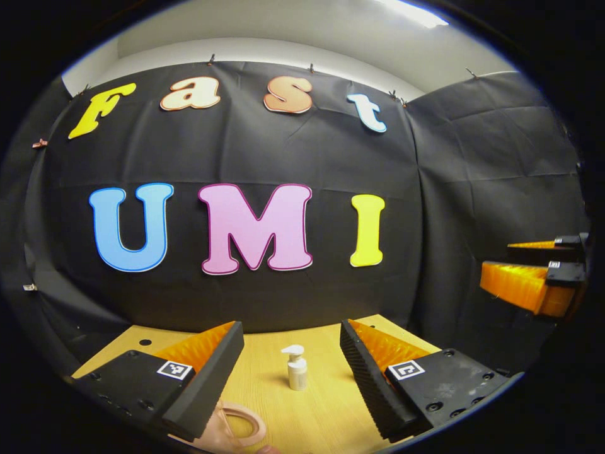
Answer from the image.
| farther one between the point at <265, 374> and the point at <324, 211> | the point at <324, 211> |
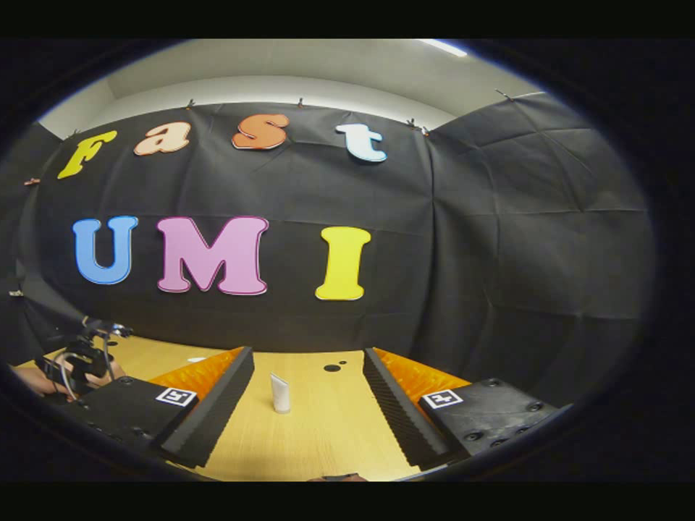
| farther one between the point at <216, 248> and the point at <289, 355> | the point at <289, 355> |
